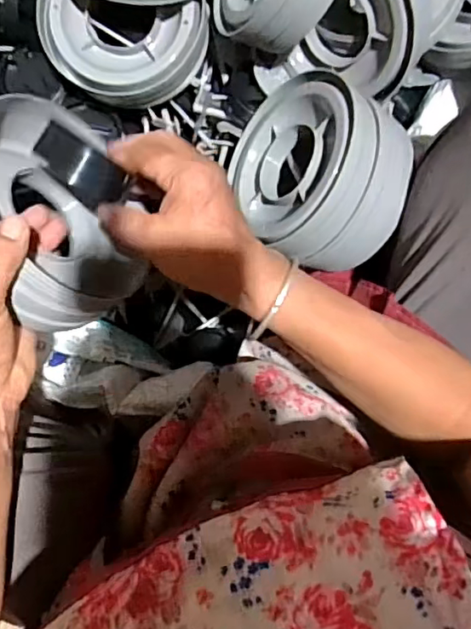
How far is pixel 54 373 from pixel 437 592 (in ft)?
1.429

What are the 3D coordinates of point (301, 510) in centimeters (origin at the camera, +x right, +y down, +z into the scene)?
(3.2, 9.4, 26.5)

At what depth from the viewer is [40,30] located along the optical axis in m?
0.557

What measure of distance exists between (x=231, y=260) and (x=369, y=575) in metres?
0.195

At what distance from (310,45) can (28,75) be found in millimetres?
299

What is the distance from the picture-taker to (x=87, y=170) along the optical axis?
0.376 metres

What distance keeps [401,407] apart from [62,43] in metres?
0.469

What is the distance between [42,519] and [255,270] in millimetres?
240

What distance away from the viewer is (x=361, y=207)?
454mm

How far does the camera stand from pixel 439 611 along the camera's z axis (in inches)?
7.82

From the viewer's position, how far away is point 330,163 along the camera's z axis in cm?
44.3

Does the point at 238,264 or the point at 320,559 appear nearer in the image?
the point at 320,559

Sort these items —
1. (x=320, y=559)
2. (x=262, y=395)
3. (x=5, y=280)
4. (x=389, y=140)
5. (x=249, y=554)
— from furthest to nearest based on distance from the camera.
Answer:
(x=389, y=140) → (x=262, y=395) → (x=5, y=280) → (x=249, y=554) → (x=320, y=559)

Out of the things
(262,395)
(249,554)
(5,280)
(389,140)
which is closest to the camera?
(249,554)

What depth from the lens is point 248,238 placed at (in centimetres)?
35.7

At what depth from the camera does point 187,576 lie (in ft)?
0.901

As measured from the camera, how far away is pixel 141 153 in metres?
0.358

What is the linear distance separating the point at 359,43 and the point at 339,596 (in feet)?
1.605

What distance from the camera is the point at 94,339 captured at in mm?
568

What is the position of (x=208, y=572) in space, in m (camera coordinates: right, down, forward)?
(-0.013, 0.126, 0.273)

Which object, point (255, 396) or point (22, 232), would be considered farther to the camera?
point (255, 396)

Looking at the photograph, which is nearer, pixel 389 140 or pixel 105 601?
pixel 105 601

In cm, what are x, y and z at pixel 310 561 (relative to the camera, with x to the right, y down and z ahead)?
(3.4, 11.1, 24.8)
